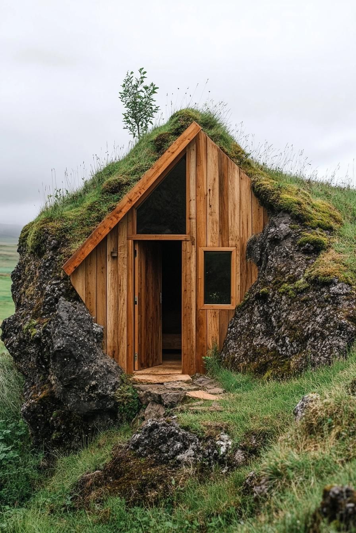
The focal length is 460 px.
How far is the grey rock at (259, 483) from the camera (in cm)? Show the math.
Edge pixels: (243, 485), (272, 485)
Real size ≈ 28.0 cm
Apparent size = 272 - 243 = 29 px
Distance = focal length · real size / apparent size = 460 · 28.0 / 29 = 444.1 cm
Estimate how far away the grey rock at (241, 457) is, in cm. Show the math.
Edge pixels: (239, 449), (239, 465)
Real size ≈ 20.1 cm
Apparent size = 465 - 449 = 16 px
Distance = focal length · real size / apparent size = 460 · 20.1 / 16 = 577.9 cm
